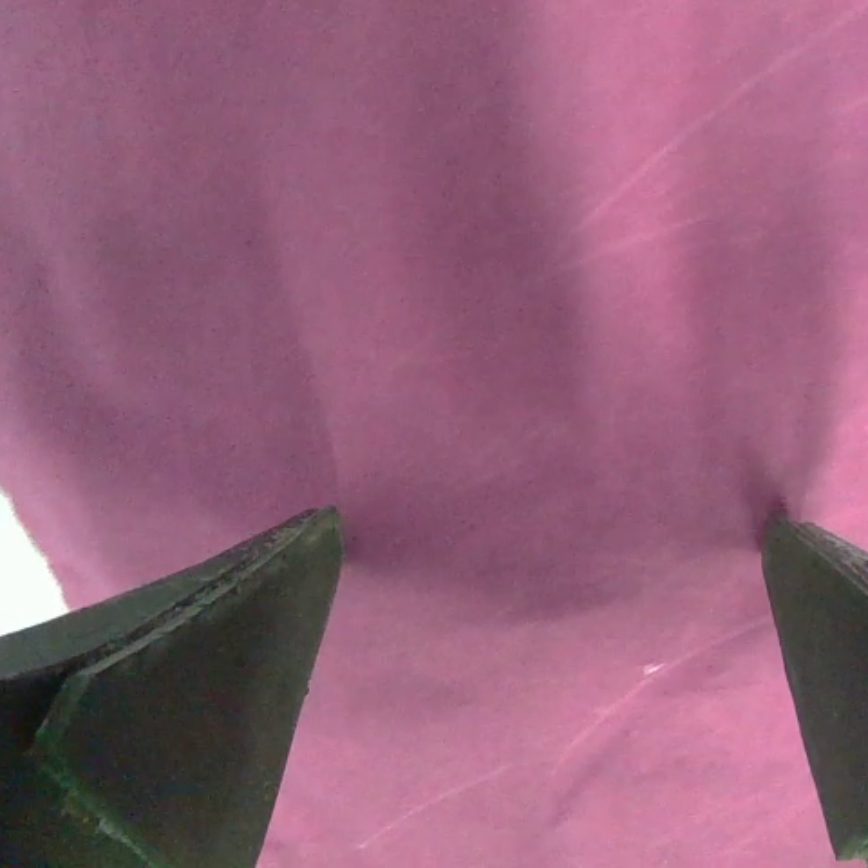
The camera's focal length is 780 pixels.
Question: how much distance between gripper fingers and the cloth at (x=547, y=279)
Roughly is fine.
Answer: approx. 2 inches

